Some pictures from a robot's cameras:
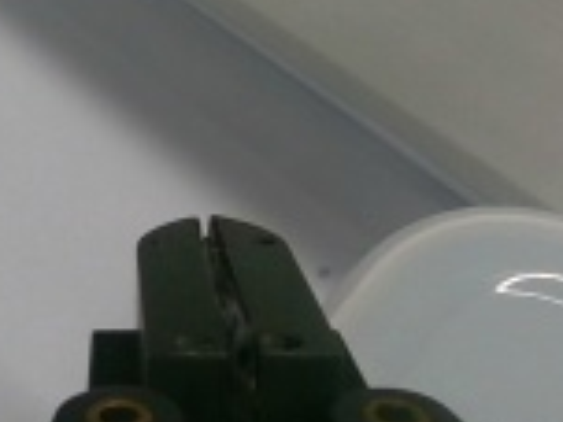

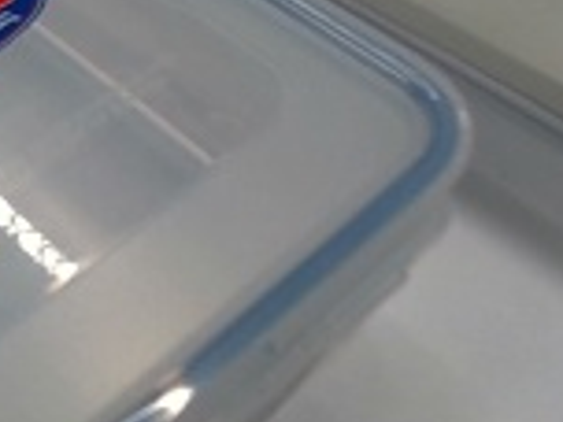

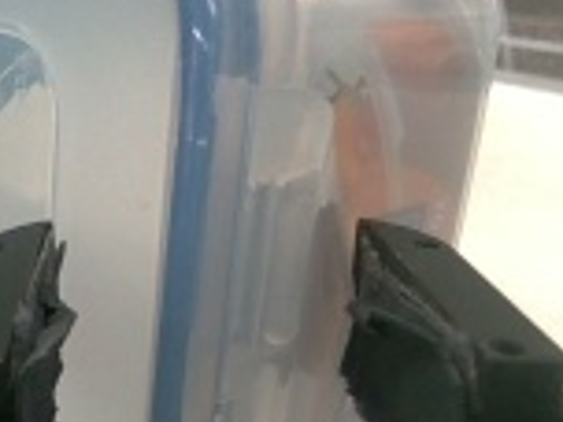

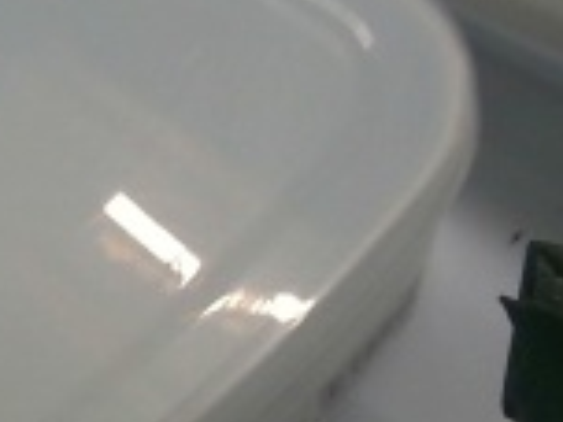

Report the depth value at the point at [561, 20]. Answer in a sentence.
The camera is separated from the point at [561, 20] by 18.0 cm.
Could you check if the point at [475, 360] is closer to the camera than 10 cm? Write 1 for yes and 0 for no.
0
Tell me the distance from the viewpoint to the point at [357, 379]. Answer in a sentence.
The camera is separated from the point at [357, 379] by 16.1 cm.
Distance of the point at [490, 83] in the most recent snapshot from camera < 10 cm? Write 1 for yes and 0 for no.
0
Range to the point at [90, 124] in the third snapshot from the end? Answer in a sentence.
The point at [90, 124] in the third snapshot from the end appears at a camera distance of 13.9 cm.
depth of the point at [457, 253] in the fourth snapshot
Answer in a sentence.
Looking through the camera, the point at [457, 253] in the fourth snapshot is about 17.2 cm away.
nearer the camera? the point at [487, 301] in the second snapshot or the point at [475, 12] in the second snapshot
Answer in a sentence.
Between the point at [487, 301] in the second snapshot and the point at [475, 12] in the second snapshot, the lens is nearest to the point at [487, 301] in the second snapshot.
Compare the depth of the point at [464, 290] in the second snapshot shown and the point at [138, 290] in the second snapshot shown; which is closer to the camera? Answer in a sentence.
For the point at [464, 290] in the second snapshot shown versus the point at [138, 290] in the second snapshot shown, closer to the camera is the point at [138, 290] in the second snapshot shown.
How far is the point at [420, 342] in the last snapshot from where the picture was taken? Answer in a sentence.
The distance from the camera to the point at [420, 342] in the last snapshot is 16.3 cm.
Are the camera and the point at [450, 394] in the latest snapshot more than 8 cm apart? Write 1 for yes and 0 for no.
1
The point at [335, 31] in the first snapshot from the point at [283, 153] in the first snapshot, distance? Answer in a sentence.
Taking depth into account, the point at [335, 31] in the first snapshot and the point at [283, 153] in the first snapshot are 3.4 cm apart.
